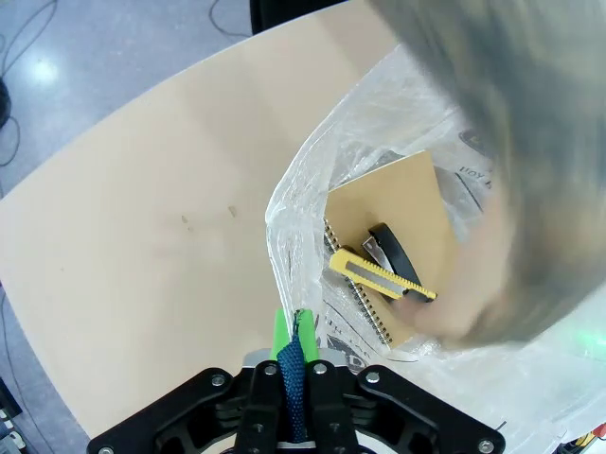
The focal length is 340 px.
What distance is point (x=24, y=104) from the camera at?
Close to 123 centimeters.
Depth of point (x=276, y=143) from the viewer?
I'd estimate 40 centimeters.
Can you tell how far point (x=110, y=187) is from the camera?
Roughly 38 centimeters.
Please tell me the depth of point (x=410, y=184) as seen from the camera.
It's roughly 29 centimeters from the lens.
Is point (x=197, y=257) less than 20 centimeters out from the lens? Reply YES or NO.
NO
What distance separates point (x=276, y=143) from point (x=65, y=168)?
About 29 centimeters, straight-line.
